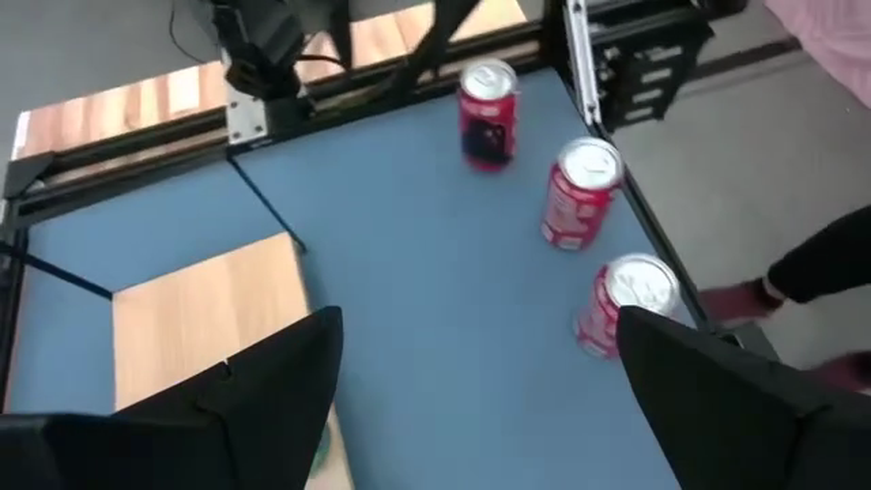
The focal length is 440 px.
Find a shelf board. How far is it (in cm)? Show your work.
Pixel: (206, 320)
Opposite edges: (114, 352), (300, 273)
Apparent size = √((300 − 114)² + (352 − 273)²) = 202 px
Actual size ≈ 19.5 cm
Depth = focal length × actual size ÷ apparent size = 440 × 19.5 ÷ 202 = 42.5 cm
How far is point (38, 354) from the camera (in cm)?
47.7
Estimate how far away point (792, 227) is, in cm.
134.5
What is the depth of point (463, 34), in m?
0.633
